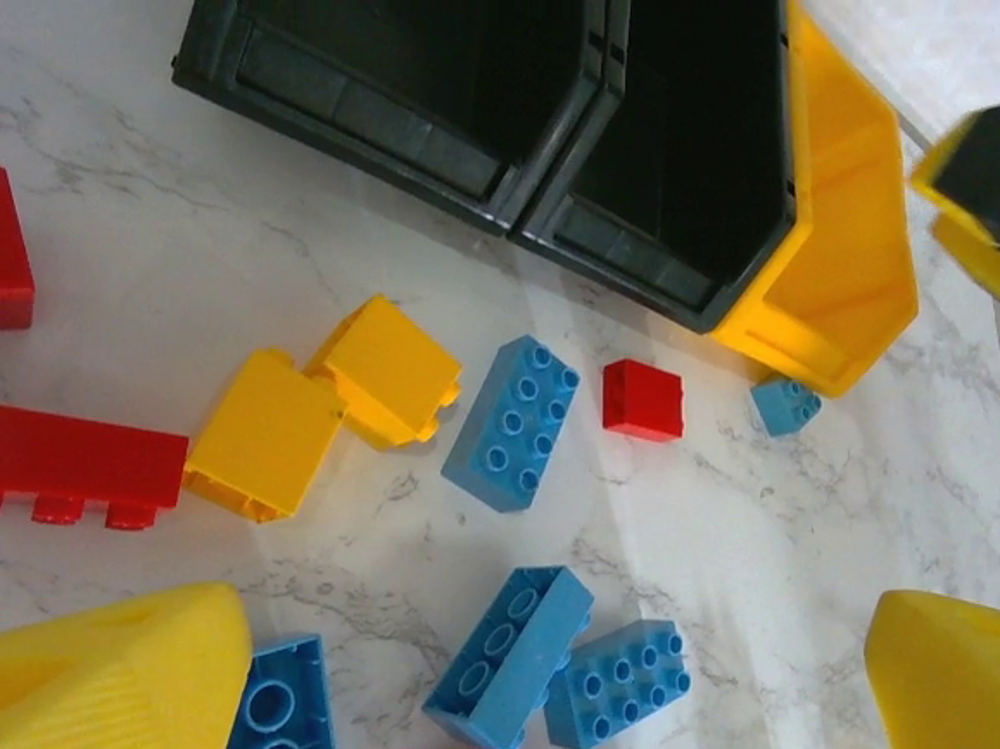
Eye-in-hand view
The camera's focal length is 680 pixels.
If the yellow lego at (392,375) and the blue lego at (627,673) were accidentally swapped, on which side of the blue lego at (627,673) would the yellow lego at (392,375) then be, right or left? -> Right.
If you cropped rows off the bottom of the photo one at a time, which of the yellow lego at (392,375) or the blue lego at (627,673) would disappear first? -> The blue lego.
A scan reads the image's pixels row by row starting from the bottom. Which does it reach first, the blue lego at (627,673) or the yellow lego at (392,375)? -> The blue lego.
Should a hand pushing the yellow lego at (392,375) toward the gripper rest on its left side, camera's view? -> Yes.
